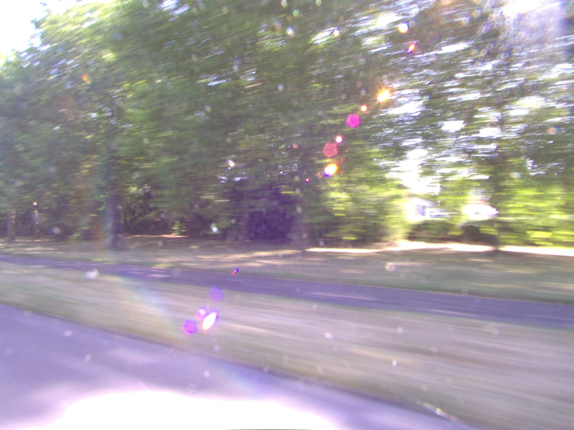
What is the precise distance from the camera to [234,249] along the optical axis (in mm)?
21623

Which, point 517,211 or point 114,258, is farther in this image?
point 517,211

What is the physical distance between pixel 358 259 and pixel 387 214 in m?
12.5

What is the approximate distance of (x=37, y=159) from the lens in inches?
718

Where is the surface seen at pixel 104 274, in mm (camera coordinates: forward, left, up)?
(10157, 5418, -1696)

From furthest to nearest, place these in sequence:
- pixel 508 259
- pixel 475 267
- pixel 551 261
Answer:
pixel 508 259
pixel 551 261
pixel 475 267

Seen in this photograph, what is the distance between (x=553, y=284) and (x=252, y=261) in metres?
9.50

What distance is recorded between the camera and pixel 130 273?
11349mm

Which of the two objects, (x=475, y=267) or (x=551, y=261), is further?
(x=551, y=261)

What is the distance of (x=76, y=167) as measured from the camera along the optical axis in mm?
17842

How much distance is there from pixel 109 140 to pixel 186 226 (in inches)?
795

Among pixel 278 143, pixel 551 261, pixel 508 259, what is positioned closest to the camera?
pixel 278 143

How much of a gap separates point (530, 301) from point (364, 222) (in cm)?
1553

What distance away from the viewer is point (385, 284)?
9132 millimetres

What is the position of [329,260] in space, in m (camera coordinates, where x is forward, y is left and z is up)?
(14.37, -1.69, -1.79)

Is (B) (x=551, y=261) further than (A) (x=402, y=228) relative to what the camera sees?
No

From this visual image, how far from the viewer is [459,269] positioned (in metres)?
11.9

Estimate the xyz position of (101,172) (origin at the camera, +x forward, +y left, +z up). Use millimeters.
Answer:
(19009, 10269, 2286)

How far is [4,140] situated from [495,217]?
24.8 meters

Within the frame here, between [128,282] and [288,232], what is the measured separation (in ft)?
72.4

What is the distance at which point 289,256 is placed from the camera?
15.7m

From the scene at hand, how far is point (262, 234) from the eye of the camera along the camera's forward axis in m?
30.9

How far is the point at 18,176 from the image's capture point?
18.5 metres
